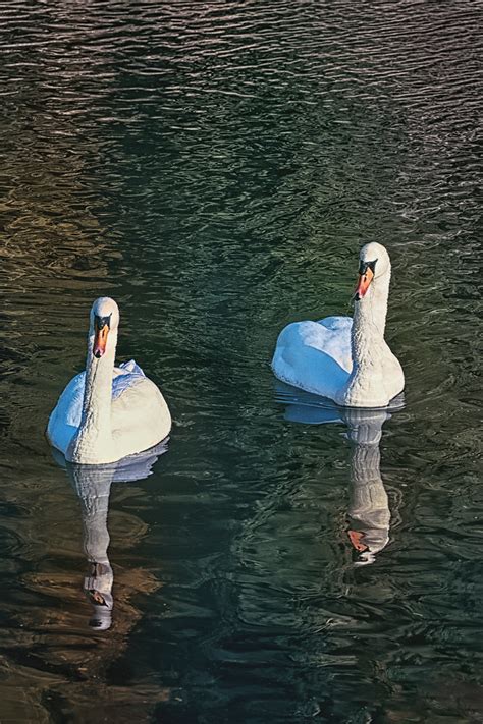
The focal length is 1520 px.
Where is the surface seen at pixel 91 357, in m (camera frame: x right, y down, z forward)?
(-1.24, -0.03, 12.55)

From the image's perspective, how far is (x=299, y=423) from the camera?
14.0 m

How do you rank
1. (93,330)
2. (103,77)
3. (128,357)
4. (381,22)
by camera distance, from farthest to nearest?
(381,22), (103,77), (128,357), (93,330)

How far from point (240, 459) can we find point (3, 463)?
2.00 meters

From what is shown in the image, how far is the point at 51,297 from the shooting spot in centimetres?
1661

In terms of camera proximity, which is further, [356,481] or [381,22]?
[381,22]

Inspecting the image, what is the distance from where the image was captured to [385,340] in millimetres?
15992

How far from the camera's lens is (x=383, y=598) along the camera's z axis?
10.6 meters

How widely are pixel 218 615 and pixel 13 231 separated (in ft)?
31.8

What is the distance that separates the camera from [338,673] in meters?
9.62

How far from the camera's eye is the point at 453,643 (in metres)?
10.0

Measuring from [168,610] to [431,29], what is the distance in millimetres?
23312

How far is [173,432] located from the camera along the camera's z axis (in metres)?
13.6

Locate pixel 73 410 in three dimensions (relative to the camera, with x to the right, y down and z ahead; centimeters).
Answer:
(-145, 42, 1312)

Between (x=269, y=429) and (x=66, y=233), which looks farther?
(x=66, y=233)

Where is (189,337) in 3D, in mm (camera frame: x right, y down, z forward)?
(-538, -251, 15562)

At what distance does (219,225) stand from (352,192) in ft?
7.58

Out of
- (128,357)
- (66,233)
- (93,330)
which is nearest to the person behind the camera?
(93,330)

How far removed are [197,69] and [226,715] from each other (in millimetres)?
19764

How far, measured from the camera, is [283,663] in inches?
383

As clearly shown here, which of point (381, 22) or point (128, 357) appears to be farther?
point (381, 22)

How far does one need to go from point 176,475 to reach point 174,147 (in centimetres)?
1084

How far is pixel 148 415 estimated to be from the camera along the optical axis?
518 inches
